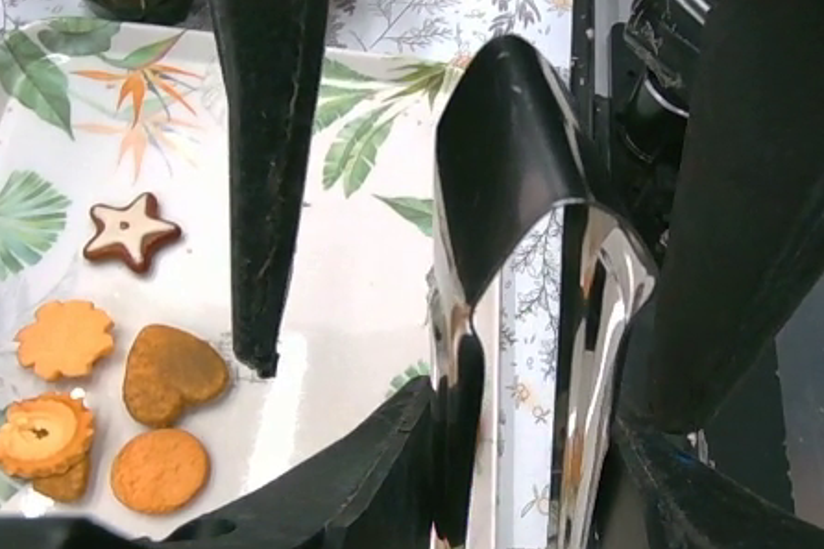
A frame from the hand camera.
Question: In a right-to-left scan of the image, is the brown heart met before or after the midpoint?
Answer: after

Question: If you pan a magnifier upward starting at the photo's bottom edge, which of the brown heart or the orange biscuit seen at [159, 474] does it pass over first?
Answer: the orange biscuit

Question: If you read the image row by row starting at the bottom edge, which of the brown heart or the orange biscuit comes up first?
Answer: the orange biscuit

